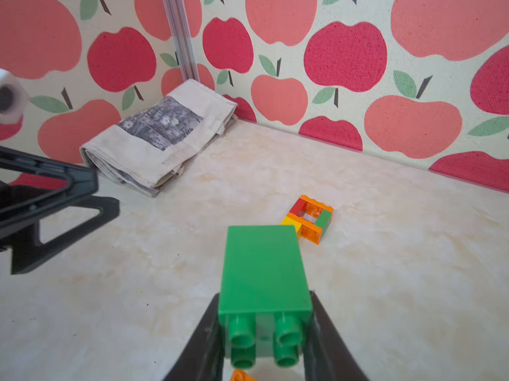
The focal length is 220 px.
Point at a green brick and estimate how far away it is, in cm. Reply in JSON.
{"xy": [265, 308], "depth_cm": 7.2}
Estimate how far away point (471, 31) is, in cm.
37.8
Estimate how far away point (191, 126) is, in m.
0.600
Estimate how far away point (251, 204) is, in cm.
45.4
